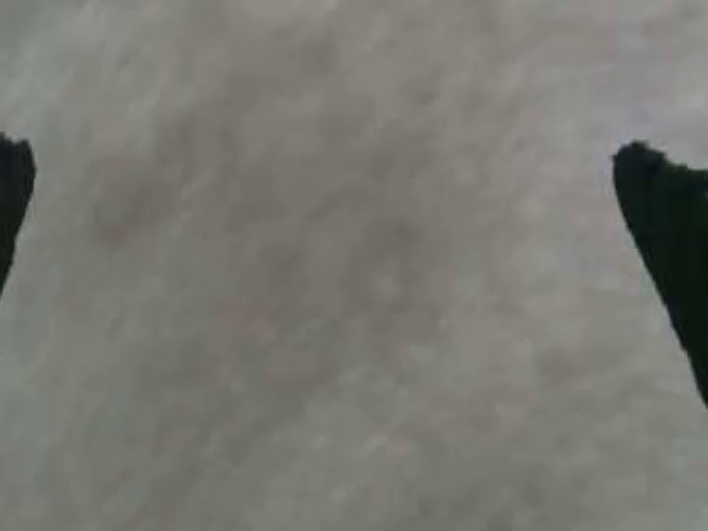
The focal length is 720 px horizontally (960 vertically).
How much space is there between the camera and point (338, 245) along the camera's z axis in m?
0.304

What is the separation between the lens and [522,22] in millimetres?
349

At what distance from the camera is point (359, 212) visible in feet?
1.015

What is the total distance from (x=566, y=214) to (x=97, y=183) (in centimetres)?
20.3

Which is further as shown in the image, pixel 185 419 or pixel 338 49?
pixel 338 49

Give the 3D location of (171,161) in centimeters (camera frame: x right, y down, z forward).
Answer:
(-7.9, -3.4, 30.3)

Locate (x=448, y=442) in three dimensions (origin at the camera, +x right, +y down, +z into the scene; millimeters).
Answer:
(35, 50, 289)

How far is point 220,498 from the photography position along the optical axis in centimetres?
27.0

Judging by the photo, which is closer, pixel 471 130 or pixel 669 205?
pixel 669 205

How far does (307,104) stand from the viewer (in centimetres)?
32.0

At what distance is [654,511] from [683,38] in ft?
0.560

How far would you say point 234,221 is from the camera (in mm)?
300

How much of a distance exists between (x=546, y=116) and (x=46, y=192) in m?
0.224

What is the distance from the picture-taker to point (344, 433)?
0.284m

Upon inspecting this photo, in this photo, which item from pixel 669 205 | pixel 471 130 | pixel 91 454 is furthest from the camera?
pixel 471 130

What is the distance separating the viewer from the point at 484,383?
297mm

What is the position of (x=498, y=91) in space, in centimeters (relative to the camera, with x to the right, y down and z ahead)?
(6.5, -6.1, 33.6)

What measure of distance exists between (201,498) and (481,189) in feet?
0.503

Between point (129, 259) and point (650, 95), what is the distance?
0.244 m

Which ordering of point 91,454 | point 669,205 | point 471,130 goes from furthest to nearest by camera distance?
point 471,130
point 91,454
point 669,205

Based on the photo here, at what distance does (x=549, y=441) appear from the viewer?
29.5 cm

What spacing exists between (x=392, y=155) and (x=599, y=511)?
0.434 ft
